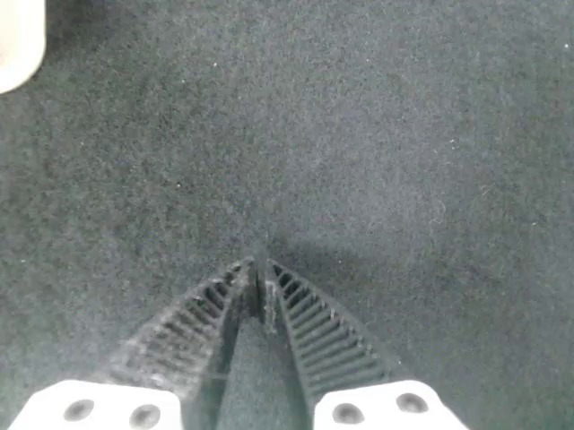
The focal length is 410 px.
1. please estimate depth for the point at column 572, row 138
Depth: 16.2 centimeters.
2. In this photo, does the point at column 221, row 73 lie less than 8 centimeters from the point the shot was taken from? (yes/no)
no
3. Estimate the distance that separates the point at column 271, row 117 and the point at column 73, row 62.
Somewhere around 7.9 centimeters.
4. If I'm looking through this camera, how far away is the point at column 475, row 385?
Its depth is about 15.2 centimeters.
